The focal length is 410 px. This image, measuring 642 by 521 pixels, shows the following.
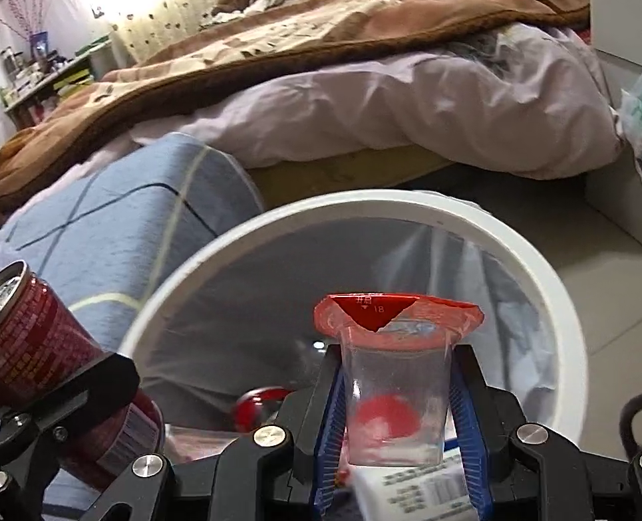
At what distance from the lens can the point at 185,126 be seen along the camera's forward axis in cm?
62.5

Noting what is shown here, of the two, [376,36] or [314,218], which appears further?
[376,36]

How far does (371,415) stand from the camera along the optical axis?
0.102 meters

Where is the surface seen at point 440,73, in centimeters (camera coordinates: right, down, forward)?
(18.6, -31.1, 60.5)

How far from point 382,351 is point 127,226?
30.7 centimetres

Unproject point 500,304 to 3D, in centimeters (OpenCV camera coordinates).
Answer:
(9.5, 2.4, 20.3)

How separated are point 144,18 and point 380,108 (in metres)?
2.431

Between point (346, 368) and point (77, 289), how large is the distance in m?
0.275

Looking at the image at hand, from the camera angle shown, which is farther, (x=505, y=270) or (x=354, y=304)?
(x=505, y=270)

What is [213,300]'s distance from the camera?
10.40 inches

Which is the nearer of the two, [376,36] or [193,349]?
[193,349]

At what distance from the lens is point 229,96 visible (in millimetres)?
633

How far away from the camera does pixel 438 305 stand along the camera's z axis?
0.312 feet

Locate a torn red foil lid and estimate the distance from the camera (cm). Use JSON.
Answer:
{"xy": [378, 314], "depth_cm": 9.7}

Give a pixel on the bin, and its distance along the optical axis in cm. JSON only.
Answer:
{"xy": [559, 322], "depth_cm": 14.5}

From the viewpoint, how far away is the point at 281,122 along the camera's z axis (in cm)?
60.4

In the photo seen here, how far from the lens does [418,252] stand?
24.3 centimetres

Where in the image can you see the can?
[40, 342]

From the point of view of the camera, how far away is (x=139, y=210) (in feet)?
1.148

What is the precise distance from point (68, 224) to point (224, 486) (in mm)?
430

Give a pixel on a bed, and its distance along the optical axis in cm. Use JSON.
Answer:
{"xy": [366, 56], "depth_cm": 61.7}
